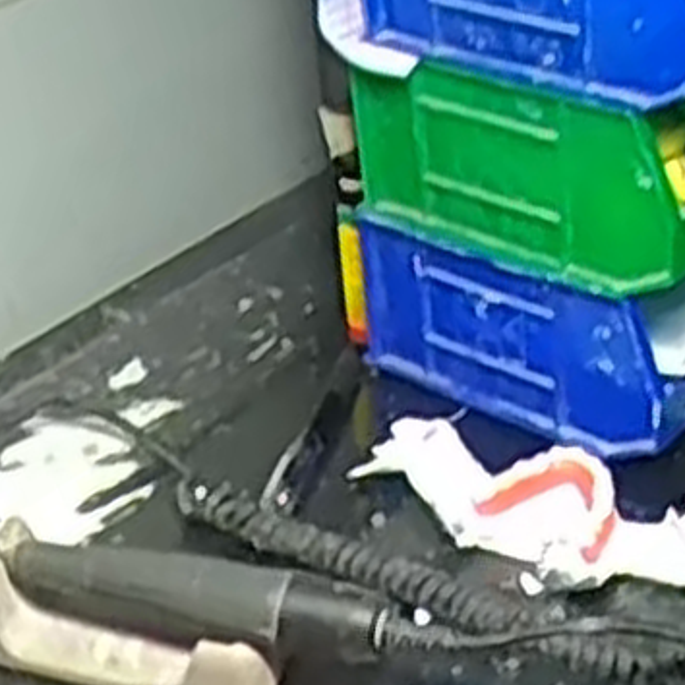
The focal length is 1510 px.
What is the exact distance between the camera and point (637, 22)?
0.55 m

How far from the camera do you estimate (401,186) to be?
0.67 metres

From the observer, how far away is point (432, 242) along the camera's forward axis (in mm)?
677

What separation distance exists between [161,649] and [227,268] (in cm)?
30.7

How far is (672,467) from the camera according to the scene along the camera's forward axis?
2.127 feet

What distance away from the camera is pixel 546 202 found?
62.3 cm

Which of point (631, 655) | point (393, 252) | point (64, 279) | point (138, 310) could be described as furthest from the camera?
point (64, 279)

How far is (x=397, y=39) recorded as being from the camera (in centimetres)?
63.5

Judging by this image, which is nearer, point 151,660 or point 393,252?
point 151,660

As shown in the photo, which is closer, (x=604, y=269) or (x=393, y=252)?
(x=604, y=269)

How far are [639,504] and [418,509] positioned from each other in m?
0.09

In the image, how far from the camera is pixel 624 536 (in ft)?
1.95

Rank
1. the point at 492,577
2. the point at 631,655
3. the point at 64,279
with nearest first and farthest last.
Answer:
the point at 631,655
the point at 492,577
the point at 64,279

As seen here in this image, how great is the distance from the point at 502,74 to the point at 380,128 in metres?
0.08

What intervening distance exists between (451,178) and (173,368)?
0.606ft

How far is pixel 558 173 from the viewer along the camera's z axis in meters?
0.61

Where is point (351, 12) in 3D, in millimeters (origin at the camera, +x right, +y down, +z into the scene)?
(4, -137, 639)

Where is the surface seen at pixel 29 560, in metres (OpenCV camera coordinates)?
(-0.119, 0.083, 0.572)

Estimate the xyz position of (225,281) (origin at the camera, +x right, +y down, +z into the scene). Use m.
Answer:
(-0.063, -0.033, 0.819)

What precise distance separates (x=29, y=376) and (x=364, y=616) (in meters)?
0.29

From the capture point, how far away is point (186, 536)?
0.65 metres

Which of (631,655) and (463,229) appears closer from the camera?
(631,655)

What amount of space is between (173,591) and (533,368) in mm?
207
